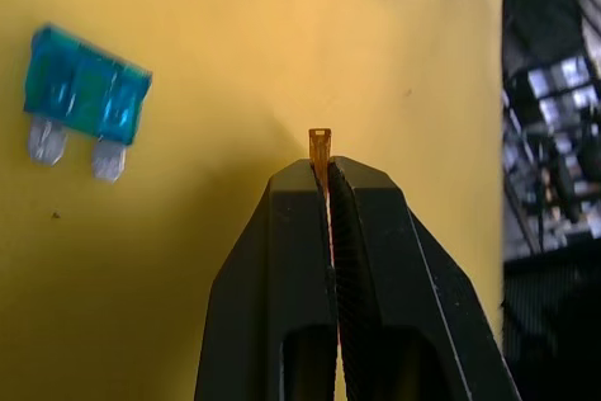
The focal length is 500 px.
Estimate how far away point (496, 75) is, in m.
0.32
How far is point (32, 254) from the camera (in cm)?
6.8
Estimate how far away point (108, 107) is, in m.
0.08
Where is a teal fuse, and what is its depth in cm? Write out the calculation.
Pixel: (84, 89)
Edges: (26, 87), (137, 121)
Apparent span = sqrt((137 - 26)^2 + (121 - 87)^2) = 116 px
Real span ≈ 1.8 cm
Depth = focal length * real span / apparent span = 500 * 1.8 / 116 = 7.8 cm
